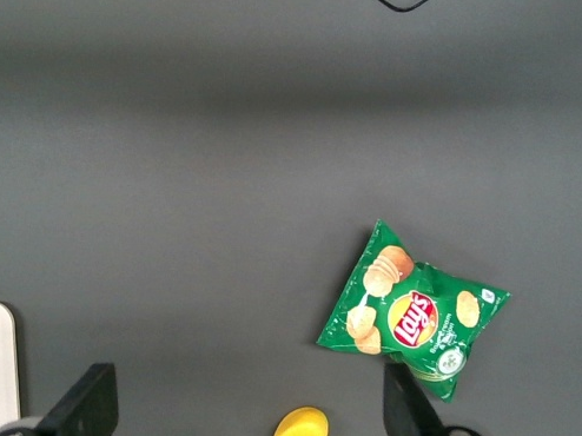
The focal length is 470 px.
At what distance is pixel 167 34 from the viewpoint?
0.613m

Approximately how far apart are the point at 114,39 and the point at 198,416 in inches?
20.60

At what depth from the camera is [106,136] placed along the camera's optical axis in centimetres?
61.6

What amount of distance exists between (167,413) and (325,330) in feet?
0.820

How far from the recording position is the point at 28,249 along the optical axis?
2.042ft

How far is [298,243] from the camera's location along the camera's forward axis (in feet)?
2.084

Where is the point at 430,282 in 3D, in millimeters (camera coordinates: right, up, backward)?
(177, -81, -600)

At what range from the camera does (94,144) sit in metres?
0.616

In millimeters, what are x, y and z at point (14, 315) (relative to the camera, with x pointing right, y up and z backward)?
(-376, -132, -630)

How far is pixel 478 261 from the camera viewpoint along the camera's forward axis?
0.649 m

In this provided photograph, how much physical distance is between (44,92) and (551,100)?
67.4 centimetres

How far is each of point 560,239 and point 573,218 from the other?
0.033 metres

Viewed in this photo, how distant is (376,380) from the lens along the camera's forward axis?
2.151 ft

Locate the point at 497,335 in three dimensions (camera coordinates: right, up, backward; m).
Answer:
(0.285, -0.162, -0.660)

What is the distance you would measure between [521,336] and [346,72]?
433 mm

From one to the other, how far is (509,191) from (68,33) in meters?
0.623

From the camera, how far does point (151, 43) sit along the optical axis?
2.010 ft

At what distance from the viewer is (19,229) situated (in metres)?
0.620
